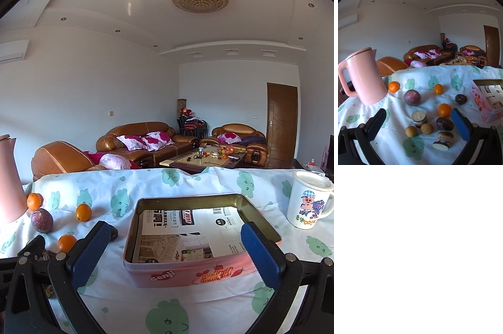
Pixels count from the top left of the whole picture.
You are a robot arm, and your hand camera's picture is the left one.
Q: Taking 0.56 ft as the threshold, is pixel 86,219 beyond it from the camera?
A: yes
Q: How far is the white cartoon mug at 307,199 from me, looking through this camera (feet)? Just the number.
A: 0.6
Q: I need to know: is pixel 210,135 nearer the camera than the tin at 186,272 is?
A: no
Q: Depth-wise, pixel 289,151 or pixel 82,130: which comes first?
A: pixel 82,130
